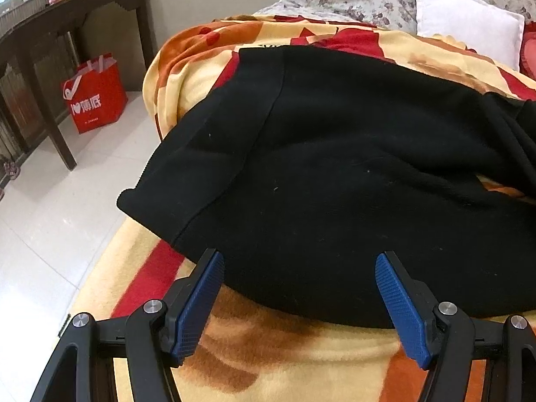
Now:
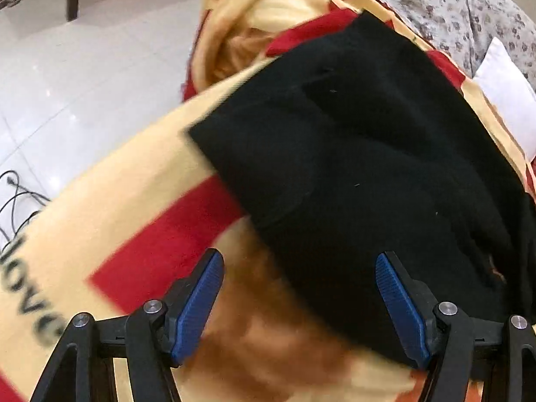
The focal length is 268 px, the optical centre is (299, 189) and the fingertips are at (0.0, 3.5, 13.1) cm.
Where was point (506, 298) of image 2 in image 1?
[523, 207]
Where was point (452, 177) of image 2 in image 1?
[379, 131]
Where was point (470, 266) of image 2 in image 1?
[440, 199]
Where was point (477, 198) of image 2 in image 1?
[416, 134]
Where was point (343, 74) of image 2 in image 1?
[221, 114]
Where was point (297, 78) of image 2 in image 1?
[181, 140]
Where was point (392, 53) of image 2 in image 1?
[276, 66]
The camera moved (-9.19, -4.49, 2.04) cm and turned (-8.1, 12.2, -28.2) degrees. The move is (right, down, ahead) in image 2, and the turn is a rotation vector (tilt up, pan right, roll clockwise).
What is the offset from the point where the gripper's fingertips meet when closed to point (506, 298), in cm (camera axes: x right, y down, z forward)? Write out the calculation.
Match in image 1: (523, 207)
Lens distortion: too large to triangulate
Depth ≈ 20.8 cm
Right of the camera ≈ 22.6 cm
Down from the camera ≈ 11.8 cm
Offset = (right, down, depth) - fingertips = (22.6, 11.8, 20.8) - (0.0, 3.5, 13.1) = (22.6, 8.3, 7.7) cm
Between the fingers? no
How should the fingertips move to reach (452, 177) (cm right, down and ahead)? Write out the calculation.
Match in image 1: (379, 131)
Lens distortion: too large to triangulate
Depth ≈ 22.0 cm
Right of the camera ≈ 14.3 cm
Down from the camera ≈ -1.1 cm
Offset = (right, down, depth) - fingertips = (14.3, -1.1, 22.0) - (0.0, 3.5, 13.1) = (14.3, -4.6, 8.9) cm
Between the fingers? no
